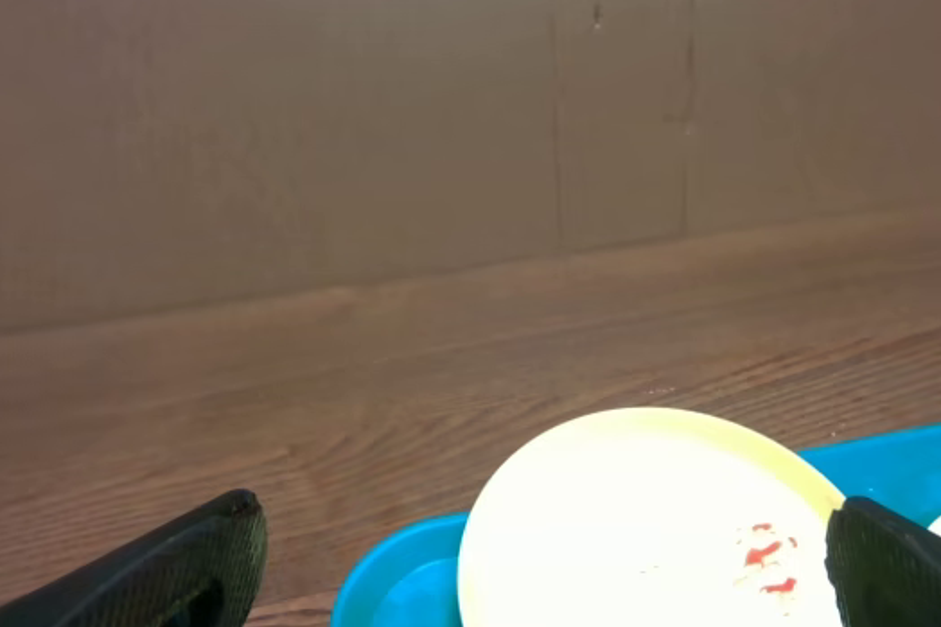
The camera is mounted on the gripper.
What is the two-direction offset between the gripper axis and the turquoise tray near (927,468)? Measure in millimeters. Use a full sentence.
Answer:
In gripper coordinates, pointing the fingers straight at the turquoise tray near (927,468) calls for a shift of 217mm to the right and 152mm down.
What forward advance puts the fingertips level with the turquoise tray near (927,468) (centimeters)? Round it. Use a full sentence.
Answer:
The approach-axis offset between the TCP and the turquoise tray near (927,468) is 19cm.
